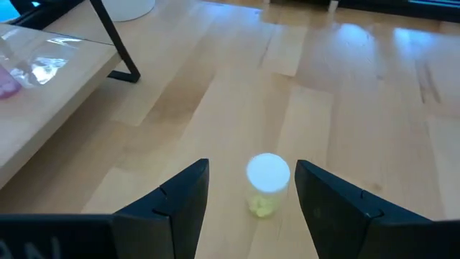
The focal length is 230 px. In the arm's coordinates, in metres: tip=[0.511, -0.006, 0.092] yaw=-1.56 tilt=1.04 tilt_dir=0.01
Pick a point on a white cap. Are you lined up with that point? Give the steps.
White cap: pixel (267, 169)
Going straight down, the gripper lands at: (244, 230)
Error right in the image ~ 0.012 m
Error up in the image ~ 0.018 m
Image right, in the arm's axes = (cos(yaw), sin(yaw)) = (cos(-1.56), sin(-1.56)) = (0.011, -1.000)
Image up, in the arm's axes = (-sin(yaw), cos(yaw)) = (1.000, 0.011)
Move = error right * image right + error up * image up = 0.012 * (0.011, -1.000) + 0.018 * (1.000, 0.011) = (0.018, -0.012) m
Goal = tip + move = (0.511, -0.006) + (0.018, -0.012) = (0.529, -0.018) m
Length of the move = sqrt(0.018**2 + (-0.012)**2) = 0.022 m
Lined up (within 0.02 m)? 0.022 >= 0.02, so no
